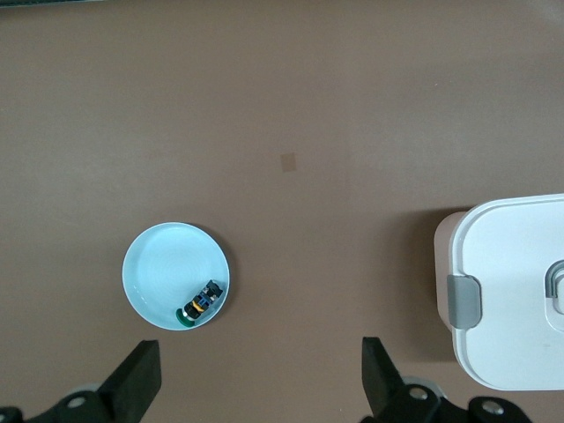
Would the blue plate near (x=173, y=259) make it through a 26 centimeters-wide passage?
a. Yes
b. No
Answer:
a. Yes
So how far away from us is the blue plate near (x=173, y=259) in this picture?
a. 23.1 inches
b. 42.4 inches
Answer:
a. 23.1 inches
